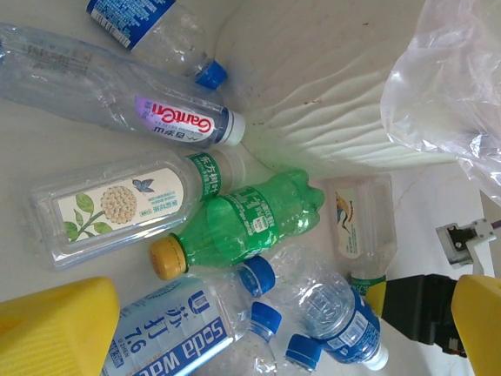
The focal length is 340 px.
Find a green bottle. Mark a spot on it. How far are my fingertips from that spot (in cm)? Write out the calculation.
Where the fingertips would meet: pixel (284, 293), depth ≈ 9.4 cm
Green bottle: pixel (247, 219), depth ≈ 26.8 cm
Forward = object depth - fingertip depth = 26.8 - 9.4 = 17.4 cm
Right of the fingertips ≈ -2.6 cm
Down from the fingertips ≈ 0.7 cm
Total distance = √(forward² + right² + down²) = √(17.4² + (-2.6)² + 0.7²) = 17.6 cm
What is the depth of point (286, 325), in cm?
34.2
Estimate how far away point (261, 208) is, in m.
0.279
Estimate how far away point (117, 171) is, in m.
0.220
